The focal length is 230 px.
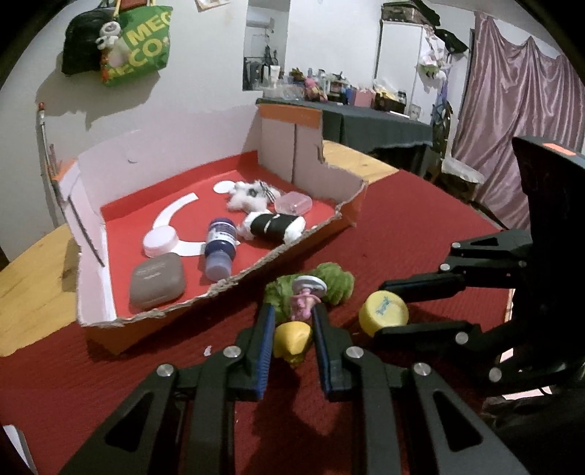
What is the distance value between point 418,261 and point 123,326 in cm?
26.0

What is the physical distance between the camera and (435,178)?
6.402ft

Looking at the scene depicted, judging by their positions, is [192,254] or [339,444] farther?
[192,254]

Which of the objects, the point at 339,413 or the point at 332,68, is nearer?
the point at 339,413

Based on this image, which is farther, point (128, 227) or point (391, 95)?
point (391, 95)

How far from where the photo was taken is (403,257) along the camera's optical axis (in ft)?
0.707

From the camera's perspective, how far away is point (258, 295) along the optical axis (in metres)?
0.174

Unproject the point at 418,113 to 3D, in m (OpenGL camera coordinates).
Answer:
(0.954, 1.064, -1.273)

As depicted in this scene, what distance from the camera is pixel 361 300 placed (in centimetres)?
17.3

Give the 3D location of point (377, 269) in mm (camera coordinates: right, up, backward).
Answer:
(79, -15, -200)

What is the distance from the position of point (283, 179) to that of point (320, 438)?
30.9 cm

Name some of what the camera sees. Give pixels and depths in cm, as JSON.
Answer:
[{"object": "white lid", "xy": [161, 243], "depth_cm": 19.0}, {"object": "grey case", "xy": [157, 280], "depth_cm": 14.4}, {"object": "blue bottle", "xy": [218, 249], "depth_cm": 16.9}]

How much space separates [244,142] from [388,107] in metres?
1.528

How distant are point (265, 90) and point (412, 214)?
1.298 meters

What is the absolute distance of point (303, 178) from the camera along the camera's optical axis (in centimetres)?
29.0

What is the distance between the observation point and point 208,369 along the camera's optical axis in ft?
0.221

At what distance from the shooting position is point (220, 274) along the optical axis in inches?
6.36

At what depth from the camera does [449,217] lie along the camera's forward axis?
0.291 m
